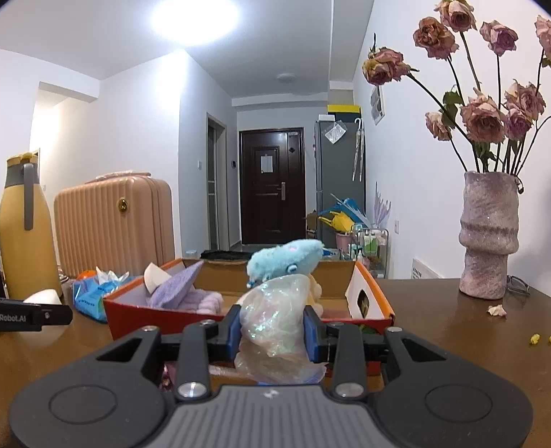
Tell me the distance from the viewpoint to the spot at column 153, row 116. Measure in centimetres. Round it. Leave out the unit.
267
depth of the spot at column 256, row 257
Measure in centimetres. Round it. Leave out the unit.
29
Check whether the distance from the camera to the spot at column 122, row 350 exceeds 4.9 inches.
No
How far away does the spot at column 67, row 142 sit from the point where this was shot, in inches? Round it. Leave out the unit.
113
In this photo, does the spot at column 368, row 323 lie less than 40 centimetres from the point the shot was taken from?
Yes
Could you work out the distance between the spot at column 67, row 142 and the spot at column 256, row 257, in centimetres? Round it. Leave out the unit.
413
